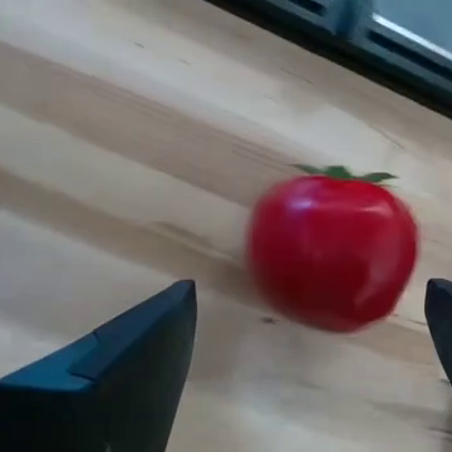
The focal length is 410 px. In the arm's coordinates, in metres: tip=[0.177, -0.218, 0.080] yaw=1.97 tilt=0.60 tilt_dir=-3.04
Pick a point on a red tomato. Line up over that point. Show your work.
Red tomato: at (334, 249)
Spot straight below the gripper: (280, 302)
Gap right in the image ≈ 0.018 m
Gap up in the image ≈ 0.020 m
Image right, in the arm's axes = (cos(yaw), sin(yaw)) = (cos(1.97), sin(1.97)) = (-0.389, 0.921)
Image up, in the arm's axes = (-sin(yaw), cos(yaw)) = (-0.921, -0.389)
Move = gap right * image right + gap up * image up = 0.018 * (-0.389, 0.921) + 0.020 * (-0.921, -0.389) = (-0.025, 0.009) m
New position = tip + move = (0.177, -0.218) + (-0.025, 0.009) = (0.152, -0.209) m
Length of the move = sqrt((-0.025)^2 + 0.009^2) = 0.027 m
Lined up before moving (within 0.02 m)? 0.027 >= 0.02, so no
